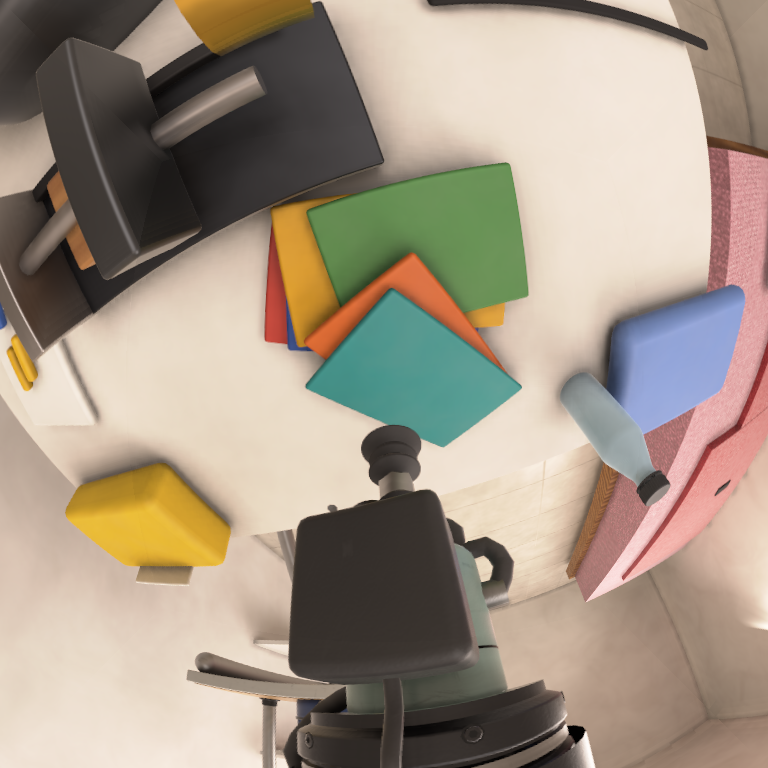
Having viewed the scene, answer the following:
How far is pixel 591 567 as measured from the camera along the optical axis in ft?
6.36

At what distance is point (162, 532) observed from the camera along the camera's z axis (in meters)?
0.25

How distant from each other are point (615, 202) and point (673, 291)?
12.0 cm

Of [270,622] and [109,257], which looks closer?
[109,257]

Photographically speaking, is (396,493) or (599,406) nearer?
(396,493)

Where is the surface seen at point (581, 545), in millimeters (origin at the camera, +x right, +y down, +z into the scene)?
(1522, 1245, 2004)

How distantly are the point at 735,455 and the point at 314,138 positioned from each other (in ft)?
7.09

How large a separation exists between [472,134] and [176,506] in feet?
1.27

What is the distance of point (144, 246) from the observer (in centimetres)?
8.3

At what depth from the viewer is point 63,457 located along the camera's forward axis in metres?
0.27

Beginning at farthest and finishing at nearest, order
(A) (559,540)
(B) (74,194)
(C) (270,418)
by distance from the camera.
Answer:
(A) (559,540) > (C) (270,418) > (B) (74,194)

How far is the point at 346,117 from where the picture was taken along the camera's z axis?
12.6 cm

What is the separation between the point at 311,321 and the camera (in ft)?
0.66

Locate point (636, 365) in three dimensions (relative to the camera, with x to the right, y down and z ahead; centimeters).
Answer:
(21.5, -1.6, 22.3)

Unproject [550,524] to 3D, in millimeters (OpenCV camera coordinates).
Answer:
(1174, 991, 1969)

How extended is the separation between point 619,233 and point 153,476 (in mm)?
456

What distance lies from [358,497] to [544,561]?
291.4 cm

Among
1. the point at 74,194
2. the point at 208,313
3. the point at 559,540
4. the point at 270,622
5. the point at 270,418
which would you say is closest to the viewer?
the point at 74,194

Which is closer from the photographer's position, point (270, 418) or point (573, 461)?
point (270, 418)

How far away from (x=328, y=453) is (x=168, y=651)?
1345 mm

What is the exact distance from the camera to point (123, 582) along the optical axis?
76.3 cm

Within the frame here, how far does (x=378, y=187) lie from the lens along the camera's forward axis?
15.5 centimetres

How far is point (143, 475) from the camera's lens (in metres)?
0.26
